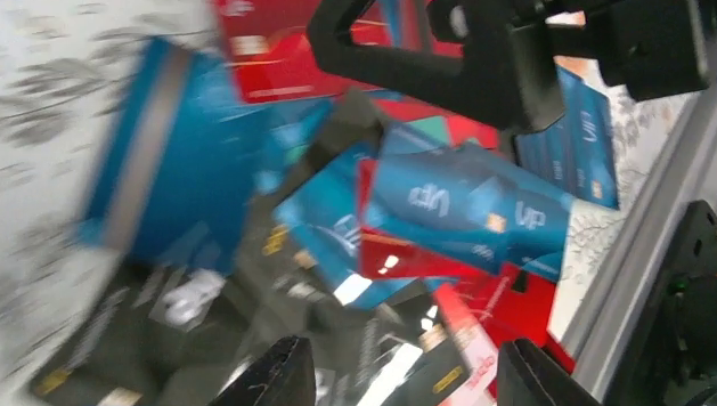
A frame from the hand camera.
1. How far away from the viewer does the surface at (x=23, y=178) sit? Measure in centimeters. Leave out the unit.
17.2
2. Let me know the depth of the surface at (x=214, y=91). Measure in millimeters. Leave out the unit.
203
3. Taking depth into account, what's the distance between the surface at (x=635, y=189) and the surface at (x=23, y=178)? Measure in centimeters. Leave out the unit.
34.9
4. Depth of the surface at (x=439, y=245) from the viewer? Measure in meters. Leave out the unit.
0.238
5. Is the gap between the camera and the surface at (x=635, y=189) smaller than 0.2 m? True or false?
false
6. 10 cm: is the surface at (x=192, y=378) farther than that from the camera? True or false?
true
